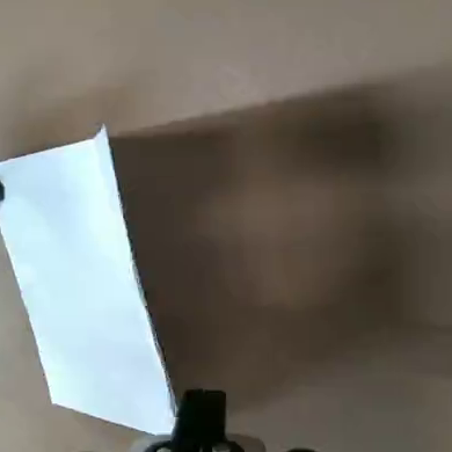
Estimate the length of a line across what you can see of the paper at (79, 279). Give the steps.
Physical size ~ 20.9 cm
Edges: (44, 150), (118, 423)
Size in pixels = sqrt((118 - 44)**2 + (423 - 150)**2) = 283 px
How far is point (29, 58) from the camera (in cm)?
26.5
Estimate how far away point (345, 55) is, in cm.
15.8
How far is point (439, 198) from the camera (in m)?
0.156
